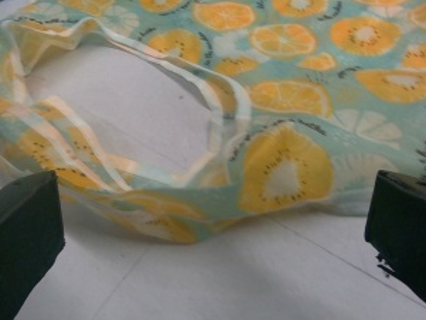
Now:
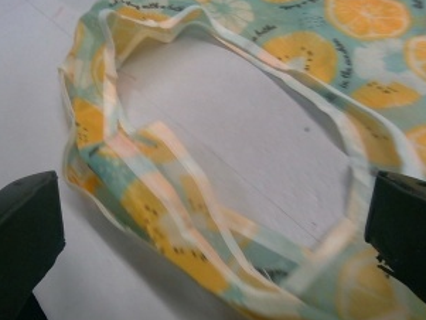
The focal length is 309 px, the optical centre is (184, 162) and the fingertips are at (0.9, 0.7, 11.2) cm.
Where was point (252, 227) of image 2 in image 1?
[134, 165]
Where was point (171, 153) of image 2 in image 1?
[62, 114]
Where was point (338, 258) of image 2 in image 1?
[198, 175]
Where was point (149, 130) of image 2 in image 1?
[44, 101]
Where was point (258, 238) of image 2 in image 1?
[138, 172]
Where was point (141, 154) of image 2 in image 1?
[35, 113]
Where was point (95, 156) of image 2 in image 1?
out of view
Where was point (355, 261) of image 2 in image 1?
[210, 174]
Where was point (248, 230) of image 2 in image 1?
[131, 167]
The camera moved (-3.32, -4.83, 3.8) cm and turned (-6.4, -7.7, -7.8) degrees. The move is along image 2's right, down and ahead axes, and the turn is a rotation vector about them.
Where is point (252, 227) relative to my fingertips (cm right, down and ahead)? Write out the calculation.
In image 1: (134, 165)
Lens distortion: small
With the camera's turn undone = (134, 165) rotated by (6.4, 7.7, 7.8) degrees = (178, 127)
Parallax in y = 127 − 227 = -100 px
Pixels from centre = 127 − 162 = -35 px
Depth = (focal length × move down − pixels from centre × move ahead) / parallax = (309 × (-4.83) − (-35) × 3.8) / (-100) = (-1492.47 − (-133)) / (-100) = -1359.47 / (-100) = 13.6 cm
Right of the camera = (x − centre x) × depth / focal length = (252 − 184) × 13.6 / 309 = 3.0 cm
Down from the camera = (y − centre y) × depth / focal length = (227 − 162) × 13.6 / 309 = 2.9 cm
From the fingertips = (right, down, depth) − fingertips = (3.0, 2.9, 13.6) − (0.9, 0.7, 11.2) = (2.1, 2.2, 2.4) cm
Between the fingers? no
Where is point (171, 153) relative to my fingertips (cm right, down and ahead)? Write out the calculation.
In image 1: (62, 114)
Lens distortion: small
With the camera's turn undone = (62, 114) rotated by (6.4, 7.7, 7.8) degrees = (115, 67)
Parallax in y = 67 − 153 = -86 px
Pixels from centre = 67 − 162 = -95 px
Depth = (focal length × move down − pixels from centre × move ahead) / parallax = (309 × (-4.83) − (-95) × 3.8) / (-86) = (-1492.47 − (-361)) / (-86) = -1131.47 / (-86) = 13.2 cm
Right of the camera = (x − centre x) × depth / focal length = (171 − 184) × 13.2 / 309 = -0.6 cm
Down from the camera = (y − centre y) × depth / focal length = (153 − 162) × 13.2 / 309 = -0.4 cm
From the fingertips = (right, down, depth) − fingertips = (-0.6, -0.4, 13.2) − (0.9, 0.7, 11.2) = (-1.5, -1.1, 2.0) cm
Between the fingers? no
